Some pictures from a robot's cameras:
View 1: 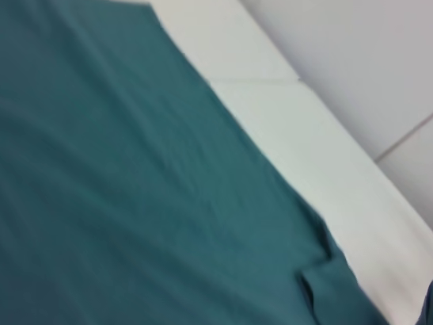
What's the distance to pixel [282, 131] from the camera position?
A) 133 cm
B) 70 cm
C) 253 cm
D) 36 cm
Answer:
B
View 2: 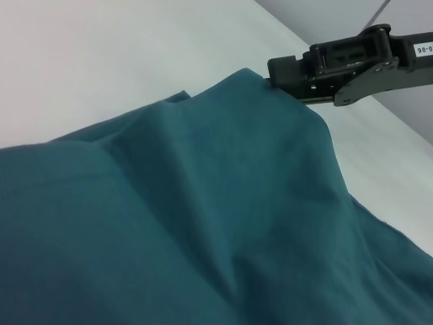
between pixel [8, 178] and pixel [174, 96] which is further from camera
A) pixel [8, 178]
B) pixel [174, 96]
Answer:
B
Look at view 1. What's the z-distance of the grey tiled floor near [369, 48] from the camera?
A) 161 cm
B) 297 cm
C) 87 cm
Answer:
C
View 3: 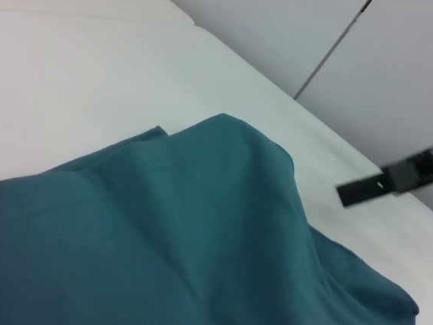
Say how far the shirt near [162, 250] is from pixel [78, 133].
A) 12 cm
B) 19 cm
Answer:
A
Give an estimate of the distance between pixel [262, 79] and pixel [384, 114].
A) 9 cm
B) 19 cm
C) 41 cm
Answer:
B
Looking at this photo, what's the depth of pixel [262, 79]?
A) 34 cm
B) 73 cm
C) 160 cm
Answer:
B
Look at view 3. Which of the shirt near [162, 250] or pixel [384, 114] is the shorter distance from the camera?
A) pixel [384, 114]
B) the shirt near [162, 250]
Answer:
B
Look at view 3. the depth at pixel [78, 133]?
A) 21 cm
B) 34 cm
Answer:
B
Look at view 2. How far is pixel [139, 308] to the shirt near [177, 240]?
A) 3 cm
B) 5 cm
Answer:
B
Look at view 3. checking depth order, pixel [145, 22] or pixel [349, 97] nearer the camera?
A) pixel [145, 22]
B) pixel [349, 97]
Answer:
A
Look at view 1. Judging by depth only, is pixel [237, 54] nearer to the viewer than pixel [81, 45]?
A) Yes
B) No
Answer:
B
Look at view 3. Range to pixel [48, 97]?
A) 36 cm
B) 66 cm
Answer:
A
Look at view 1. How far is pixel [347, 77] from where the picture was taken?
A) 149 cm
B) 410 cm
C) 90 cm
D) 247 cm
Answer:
C
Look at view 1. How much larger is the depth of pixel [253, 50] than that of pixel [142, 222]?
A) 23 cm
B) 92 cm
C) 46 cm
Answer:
C
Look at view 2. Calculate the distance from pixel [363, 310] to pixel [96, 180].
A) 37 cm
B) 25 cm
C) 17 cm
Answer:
C
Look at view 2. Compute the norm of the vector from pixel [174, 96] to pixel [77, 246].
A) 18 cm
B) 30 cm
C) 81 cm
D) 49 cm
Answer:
A
